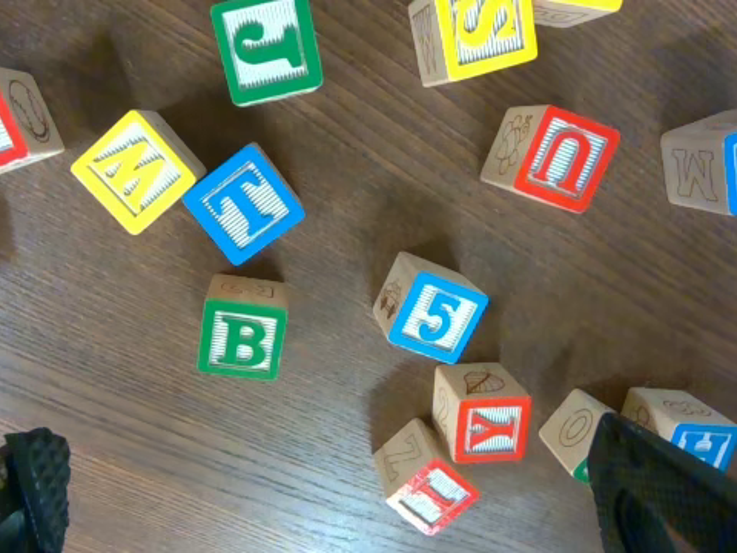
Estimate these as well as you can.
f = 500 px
If a robot asked for the item further left, in the camera's view, chose wrongly, which did it take, the blue-topped block at pixel <243, 205> or the yellow block at pixel <131, 169>? The blue-topped block.
Suppose someone at the camera is told the yellow block at pixel <131, 169> is leftward of the green block at pixel <263, 28>. Were they told the truth? Yes.
Which of the green block at pixel <263, 28> or the yellow block at pixel <131, 169> would a wiper moving upward from the image's bottom border reach sooner? The yellow block.
Discarding the one that sits lower in the picture, which of the yellow block at pixel <131, 169> or the green block at pixel <263, 28> is kept? The green block.
